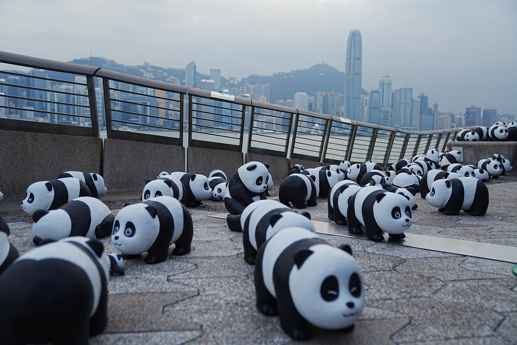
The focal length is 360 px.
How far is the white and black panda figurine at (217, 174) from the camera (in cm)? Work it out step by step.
Edges: (207, 177), (227, 179)
Real size ~ 35.2 cm
Apparent size = sqrt((227 - 207)**2 + (179 - 177)**2) = 20 px
Distance from the camera = focal length * real size / apparent size = 360 * 35.2 / 20 = 633.6 cm
